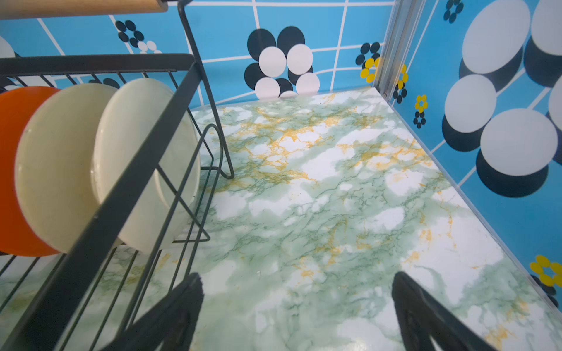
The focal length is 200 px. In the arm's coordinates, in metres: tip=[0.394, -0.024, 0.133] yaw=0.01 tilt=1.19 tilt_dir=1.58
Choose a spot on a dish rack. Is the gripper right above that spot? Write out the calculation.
Dish rack: at (91, 64)
Where the gripper would land: (296, 318)
Error right in the picture ≈ -0.192 m
Error up in the picture ≈ 0.170 m
Picture right, in the arm's axes = (cos(yaw), sin(yaw)) = (cos(0.01), sin(0.01)) = (1.000, 0.010)
Picture up, in the arm's axes = (-sin(yaw), cos(yaw)) = (-0.010, 1.000)
Move = error right × picture right + error up × picture up = -0.192 × (1.000, 0.010) + 0.170 × (-0.010, 1.000) = (-0.194, 0.168) m
Target = tip + move = (0.394, -0.024) + (-0.194, 0.168) = (0.200, 0.144) m
Length of the move = √((-0.194)² + 0.168²) = 0.257 m
Lined up (within 0.02 m)? 0.257 ≥ 0.02, so no
